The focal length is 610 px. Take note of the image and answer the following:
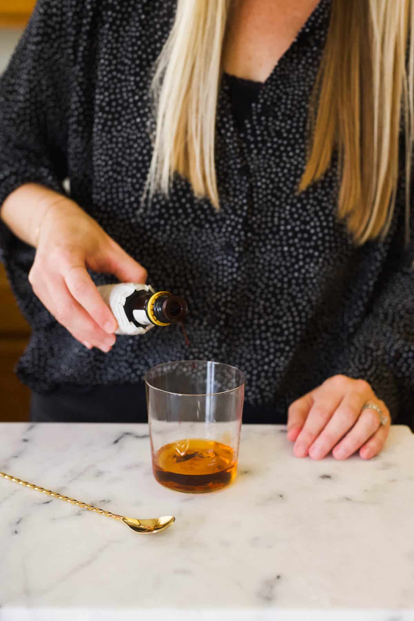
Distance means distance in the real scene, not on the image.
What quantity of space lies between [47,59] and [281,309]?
1.78 feet

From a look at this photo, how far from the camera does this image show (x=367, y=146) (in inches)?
39.3

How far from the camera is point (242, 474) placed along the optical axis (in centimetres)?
65

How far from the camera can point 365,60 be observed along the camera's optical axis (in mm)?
990

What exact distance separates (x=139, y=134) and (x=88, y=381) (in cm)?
40

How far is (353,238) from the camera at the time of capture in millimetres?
996

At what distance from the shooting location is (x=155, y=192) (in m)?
0.95

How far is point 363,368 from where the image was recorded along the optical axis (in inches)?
36.6

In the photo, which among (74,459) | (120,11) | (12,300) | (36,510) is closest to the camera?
(36,510)

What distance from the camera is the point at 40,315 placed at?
1051mm

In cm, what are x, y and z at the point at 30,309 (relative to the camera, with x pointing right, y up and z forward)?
(-30, 0, 104)

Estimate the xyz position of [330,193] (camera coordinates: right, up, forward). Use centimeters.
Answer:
(20, 19, 98)

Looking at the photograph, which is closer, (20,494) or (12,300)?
(20,494)

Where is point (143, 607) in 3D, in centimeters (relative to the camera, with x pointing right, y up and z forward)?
(-5, -21, 44)

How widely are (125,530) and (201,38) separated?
2.30ft

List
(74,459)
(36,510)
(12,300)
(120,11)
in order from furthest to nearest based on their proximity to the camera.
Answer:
(12,300)
(120,11)
(74,459)
(36,510)

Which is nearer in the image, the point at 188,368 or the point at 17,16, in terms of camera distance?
the point at 188,368

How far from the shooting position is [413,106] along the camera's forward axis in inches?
39.4

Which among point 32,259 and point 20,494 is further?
point 32,259

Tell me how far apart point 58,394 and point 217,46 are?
0.61 m

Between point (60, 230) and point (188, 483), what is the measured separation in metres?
0.37

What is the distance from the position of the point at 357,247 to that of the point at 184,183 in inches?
12.0

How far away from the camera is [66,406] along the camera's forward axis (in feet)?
3.41
